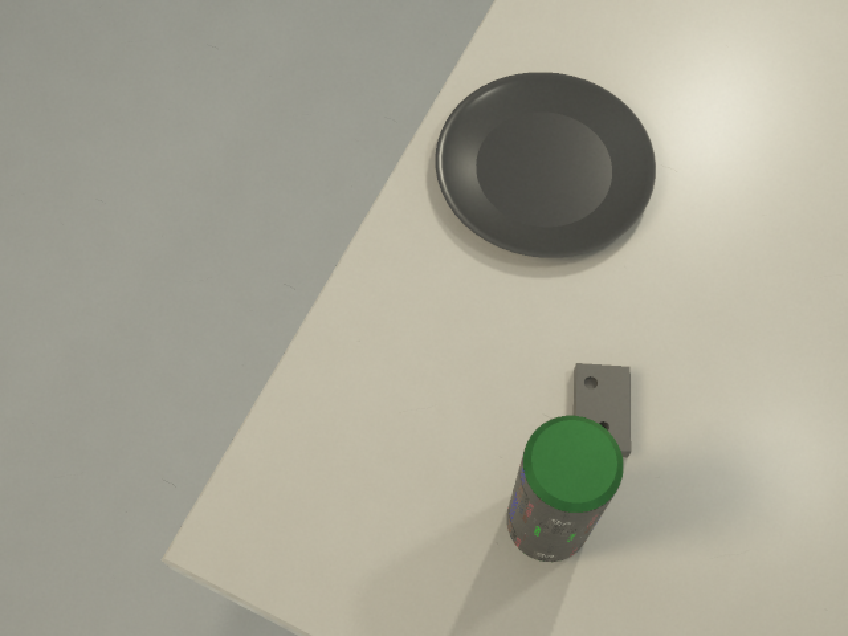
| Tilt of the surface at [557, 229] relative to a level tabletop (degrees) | 14 |
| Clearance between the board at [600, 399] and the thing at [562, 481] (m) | 0.023 |
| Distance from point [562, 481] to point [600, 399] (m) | 0.159 |
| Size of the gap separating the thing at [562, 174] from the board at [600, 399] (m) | 0.080 |
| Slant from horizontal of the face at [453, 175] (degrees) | 20 |
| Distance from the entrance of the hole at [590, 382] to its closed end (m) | 0.004 |
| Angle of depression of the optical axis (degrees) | 65 |
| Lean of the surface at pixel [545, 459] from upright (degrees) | 90 |
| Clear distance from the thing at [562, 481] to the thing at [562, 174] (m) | 0.159 |
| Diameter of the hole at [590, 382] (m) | 0.009 |
